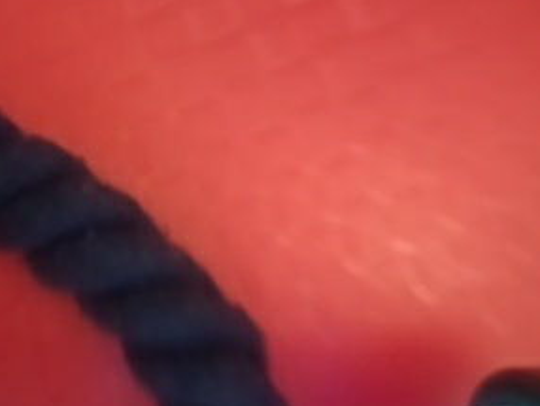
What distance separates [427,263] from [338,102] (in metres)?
0.033

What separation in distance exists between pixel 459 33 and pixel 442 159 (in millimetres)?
24

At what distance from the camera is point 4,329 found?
0.107 m

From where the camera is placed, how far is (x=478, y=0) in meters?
0.118

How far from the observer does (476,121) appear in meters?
0.115

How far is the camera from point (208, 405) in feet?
0.321

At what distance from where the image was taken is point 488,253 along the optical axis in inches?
4.38

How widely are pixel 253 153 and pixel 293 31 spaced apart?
2.4 centimetres

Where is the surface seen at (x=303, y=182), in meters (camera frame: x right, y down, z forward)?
(0.006, -0.004, 0.113)

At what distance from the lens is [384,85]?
4.54 inches

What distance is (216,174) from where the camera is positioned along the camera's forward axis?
0.369 feet

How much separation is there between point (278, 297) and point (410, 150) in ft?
0.117

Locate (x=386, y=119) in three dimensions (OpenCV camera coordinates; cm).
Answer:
(2.1, -1.5, 11.5)

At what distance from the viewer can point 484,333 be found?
10.9 cm
